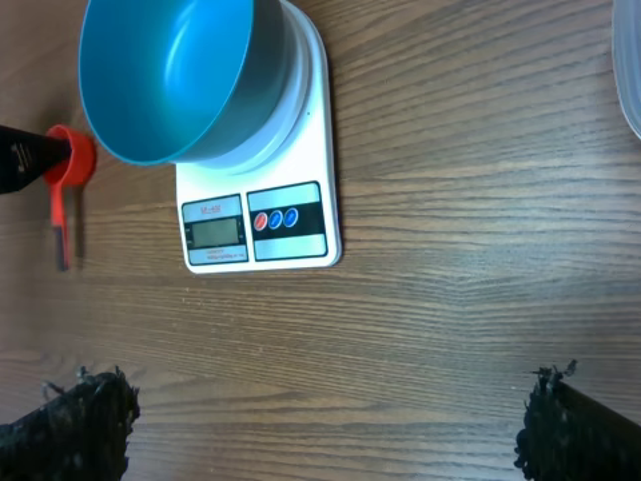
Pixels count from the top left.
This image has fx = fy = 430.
Find the distance between pixel (203,406) and the camera.
about 39.3 cm
Find the distance between pixel (198,62) and the camera.
about 34.7 cm
Find the distance between pixel (347,44) and the camera.
about 32.7 cm
Find the distance between pixel (180,307) and the camera.
about 41.0 cm
Find the distance between pixel (568,461) and the camera.
about 8.0 cm
Find the distance between pixel (438,135) and the camera.
about 29.0 cm
